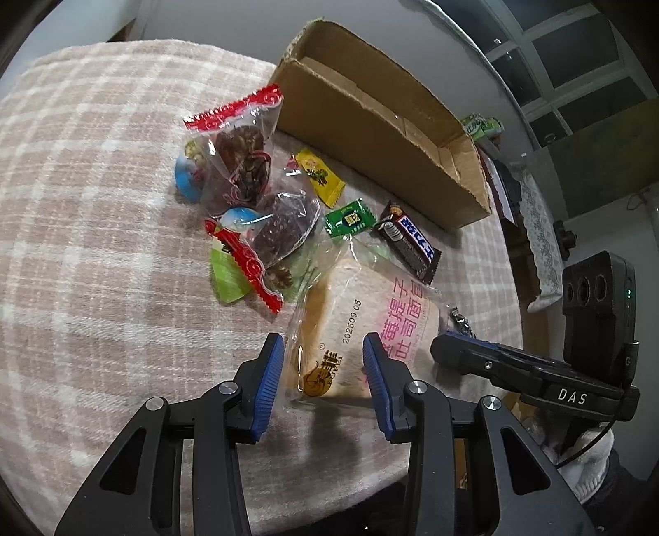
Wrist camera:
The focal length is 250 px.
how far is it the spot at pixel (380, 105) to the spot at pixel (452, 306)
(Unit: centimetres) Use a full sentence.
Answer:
As the crow flies, the spot at pixel (380, 105) to the spot at pixel (452, 306) is 26.7 cm.
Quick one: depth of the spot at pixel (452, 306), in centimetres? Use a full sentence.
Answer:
The estimated depth of the spot at pixel (452, 306) from the camera is 25.1 cm.
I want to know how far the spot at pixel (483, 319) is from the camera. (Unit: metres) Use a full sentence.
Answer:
Relative to the camera, the spot at pixel (483, 319) sits at a depth of 0.288 m.
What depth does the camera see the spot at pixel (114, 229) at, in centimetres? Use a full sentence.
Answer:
The spot at pixel (114, 229) lies at roughly 10.6 cm from the camera.
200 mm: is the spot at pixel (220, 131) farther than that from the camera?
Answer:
No
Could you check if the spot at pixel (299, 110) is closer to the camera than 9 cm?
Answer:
No
